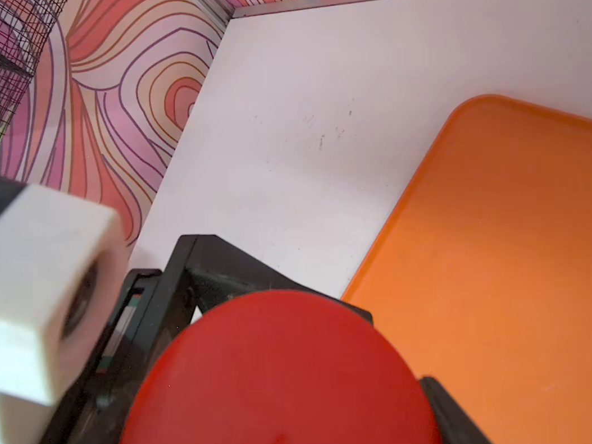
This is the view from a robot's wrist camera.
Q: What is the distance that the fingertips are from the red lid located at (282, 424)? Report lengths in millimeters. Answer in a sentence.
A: Measured at the fingertips, my distance to the red lid located at (282, 424) is 31 millimeters.
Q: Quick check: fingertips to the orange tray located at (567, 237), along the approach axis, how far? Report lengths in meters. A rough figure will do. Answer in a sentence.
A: The forward offset of the orange tray located at (567, 237) from the gripper's fingertips along the gripper's axis is 0.20 meters.
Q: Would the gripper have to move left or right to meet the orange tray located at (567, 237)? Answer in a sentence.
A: The orange tray located at (567, 237) is positioned to the gripper's right.
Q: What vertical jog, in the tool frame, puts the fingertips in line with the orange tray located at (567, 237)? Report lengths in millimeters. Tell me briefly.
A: Go 88 millimeters down.
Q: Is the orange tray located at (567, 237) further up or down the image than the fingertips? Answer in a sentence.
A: In the image, the orange tray located at (567, 237) appears further up.
